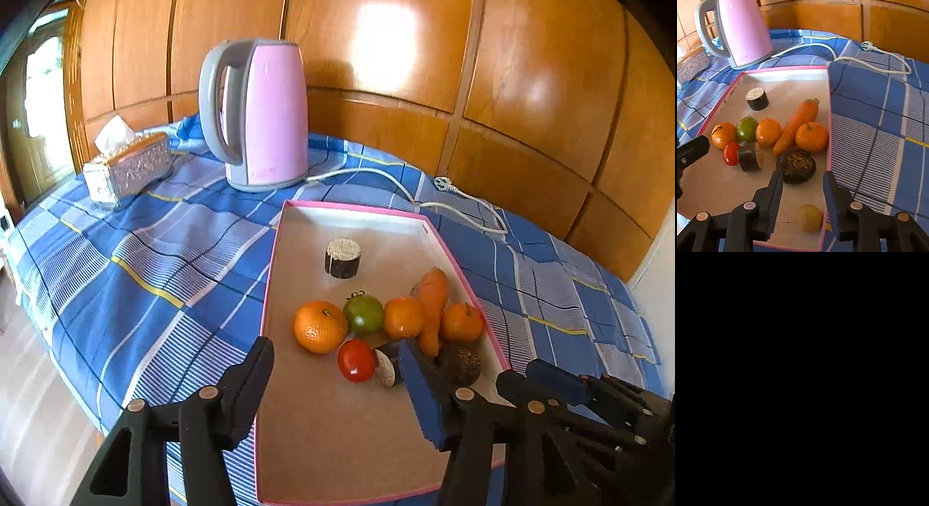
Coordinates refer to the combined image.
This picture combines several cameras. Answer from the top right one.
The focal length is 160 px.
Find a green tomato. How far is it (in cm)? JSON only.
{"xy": [747, 128], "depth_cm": 20.3}
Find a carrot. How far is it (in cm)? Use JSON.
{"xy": [798, 124], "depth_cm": 20.2}
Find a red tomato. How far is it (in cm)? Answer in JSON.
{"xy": [731, 154], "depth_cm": 18.5}
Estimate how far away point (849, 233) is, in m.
0.061
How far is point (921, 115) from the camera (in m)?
0.219
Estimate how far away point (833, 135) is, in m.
0.217
